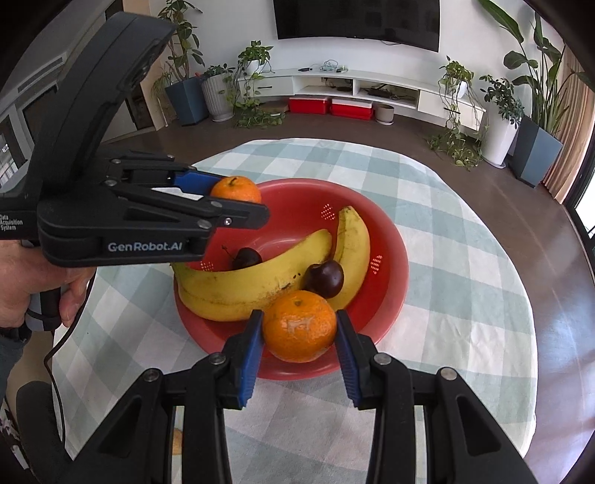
The image puts point 299,95 at a depth of 1.628 meters.
The actual distance between point 392,181 and point 463,111 is close to 1.568 meters.
A string stretched from point 292,243 to point 465,351 would measure 0.217 meters.
